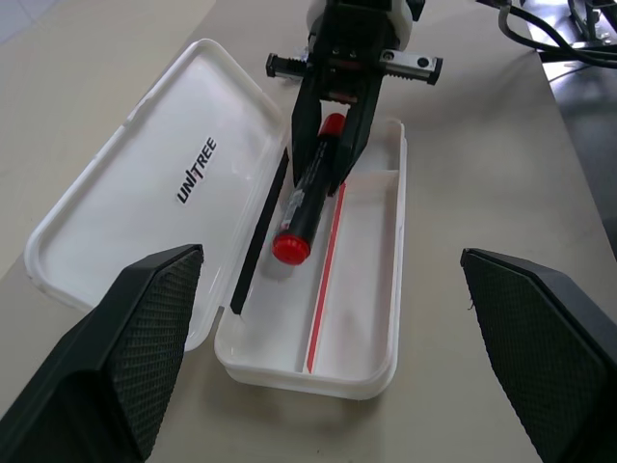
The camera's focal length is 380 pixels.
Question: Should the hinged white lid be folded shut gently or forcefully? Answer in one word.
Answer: Gently

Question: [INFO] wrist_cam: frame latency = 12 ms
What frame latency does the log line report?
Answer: The log line reports a frame latency of 12 ms.

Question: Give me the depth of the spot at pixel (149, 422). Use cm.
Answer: 6.9

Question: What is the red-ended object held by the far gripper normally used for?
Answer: Writing or drawing

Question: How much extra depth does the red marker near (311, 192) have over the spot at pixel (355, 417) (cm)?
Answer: 3.7

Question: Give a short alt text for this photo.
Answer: Robot gripper holding marker over open case

